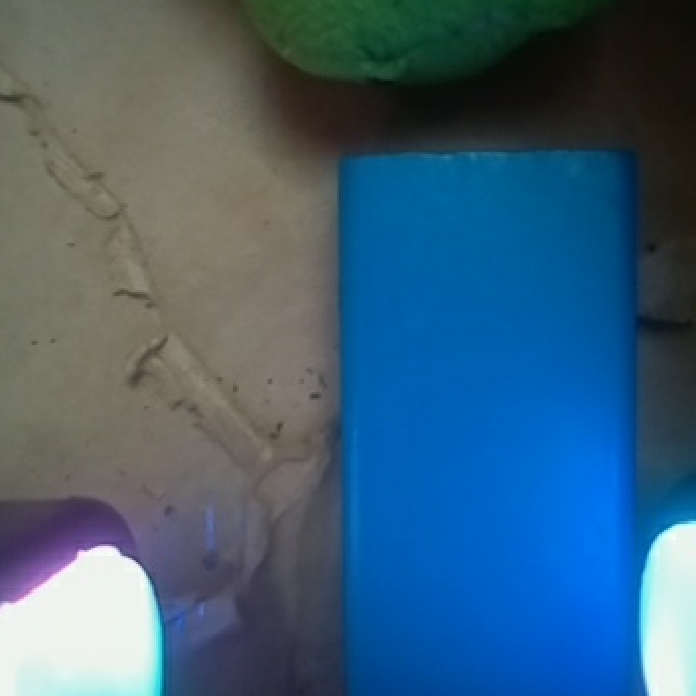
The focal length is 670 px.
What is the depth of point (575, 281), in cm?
7.1
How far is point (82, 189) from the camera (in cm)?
9.2
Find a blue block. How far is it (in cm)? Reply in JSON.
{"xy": [488, 264], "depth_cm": 7.2}
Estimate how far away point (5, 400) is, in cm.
9.0
